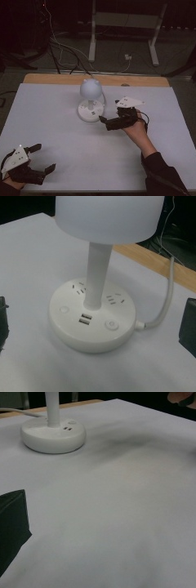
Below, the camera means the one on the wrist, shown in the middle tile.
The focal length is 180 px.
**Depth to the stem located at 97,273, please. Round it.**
Approx. 7 inches.

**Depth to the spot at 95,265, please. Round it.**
Approx. 7 inches.

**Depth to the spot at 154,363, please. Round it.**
Approx. 9 inches.

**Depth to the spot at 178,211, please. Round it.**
Approx. 65 inches.

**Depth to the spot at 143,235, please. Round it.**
Approx. 5 inches.

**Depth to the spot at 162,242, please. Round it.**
Approx. 72 inches.

